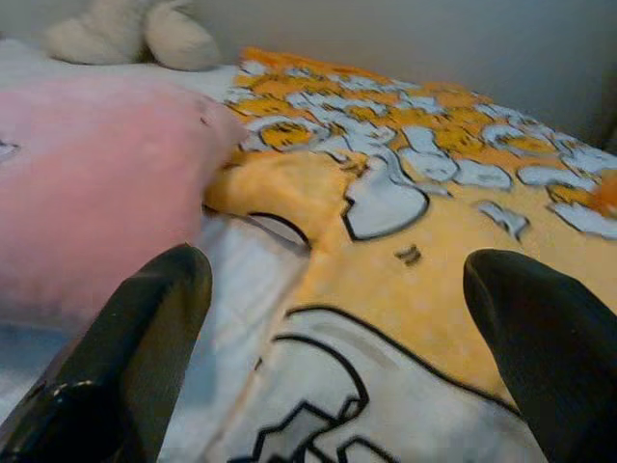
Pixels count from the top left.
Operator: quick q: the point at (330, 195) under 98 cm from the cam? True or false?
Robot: True.
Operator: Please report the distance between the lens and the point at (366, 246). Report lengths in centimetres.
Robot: Looks like 34.6 cm.
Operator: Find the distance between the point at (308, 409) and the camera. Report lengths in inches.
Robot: 11.1 in or so.
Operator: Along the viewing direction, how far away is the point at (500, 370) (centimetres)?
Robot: Approximately 9.2 cm.
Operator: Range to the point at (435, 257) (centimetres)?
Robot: Roughly 34.2 cm from the viewpoint.
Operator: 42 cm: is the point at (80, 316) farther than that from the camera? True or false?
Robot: False.
